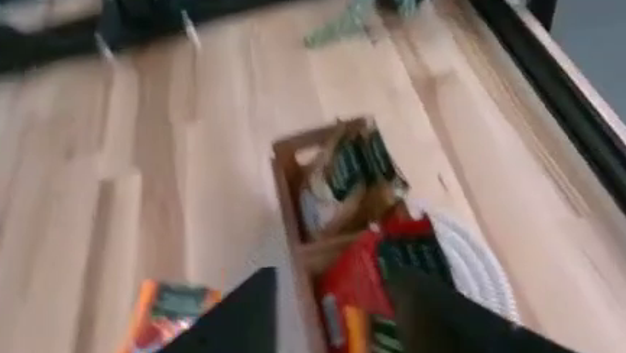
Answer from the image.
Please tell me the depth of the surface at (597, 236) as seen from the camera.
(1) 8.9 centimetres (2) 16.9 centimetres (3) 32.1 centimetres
(3)
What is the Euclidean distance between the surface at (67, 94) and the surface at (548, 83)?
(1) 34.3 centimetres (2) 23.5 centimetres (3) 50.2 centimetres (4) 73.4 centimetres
(3)
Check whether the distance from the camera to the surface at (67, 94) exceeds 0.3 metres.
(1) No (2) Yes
(2)
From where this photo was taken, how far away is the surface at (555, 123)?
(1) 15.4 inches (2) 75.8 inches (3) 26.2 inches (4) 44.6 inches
(1)
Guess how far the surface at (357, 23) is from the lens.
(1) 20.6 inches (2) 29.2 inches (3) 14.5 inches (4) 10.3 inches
(1)
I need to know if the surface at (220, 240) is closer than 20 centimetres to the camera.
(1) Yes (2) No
(2)
